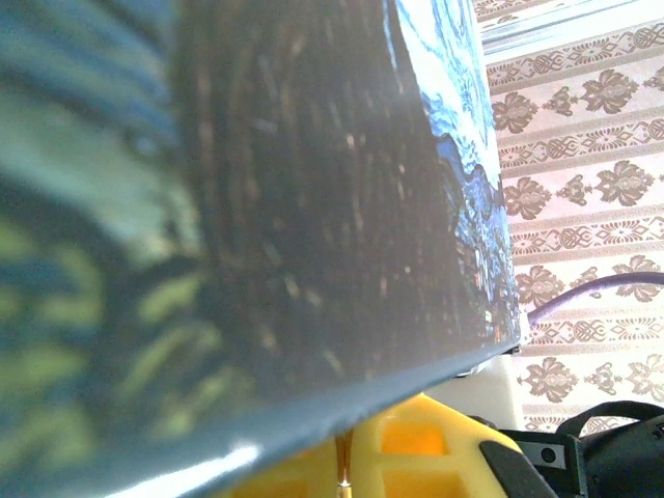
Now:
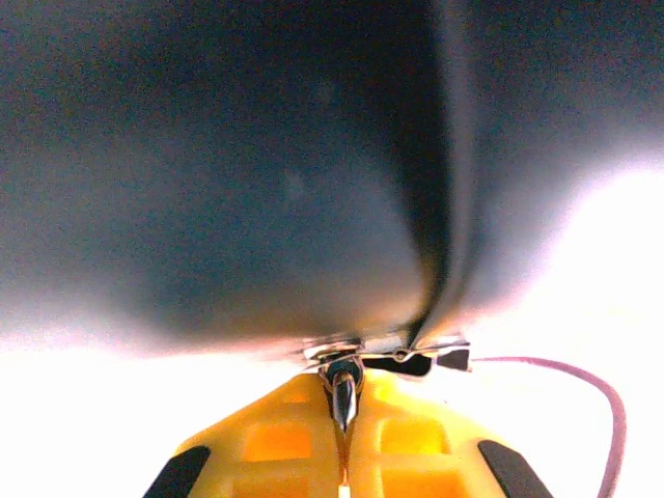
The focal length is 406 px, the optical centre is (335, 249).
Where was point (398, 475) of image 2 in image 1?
moved
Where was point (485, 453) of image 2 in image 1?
on the gripper
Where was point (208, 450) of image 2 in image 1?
on the gripper
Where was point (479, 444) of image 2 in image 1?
on the gripper
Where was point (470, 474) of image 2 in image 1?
on the gripper
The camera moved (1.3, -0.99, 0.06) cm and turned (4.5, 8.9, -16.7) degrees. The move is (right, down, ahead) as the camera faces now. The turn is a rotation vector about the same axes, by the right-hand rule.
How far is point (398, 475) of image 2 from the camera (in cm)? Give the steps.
In image 1: it moved, so can't triangulate
Depth by eye ≈ 5.8 cm
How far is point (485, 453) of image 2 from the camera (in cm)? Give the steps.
In image 1: it moves with the camera, so can't triangulate
Depth by eye ≈ 6.0 cm
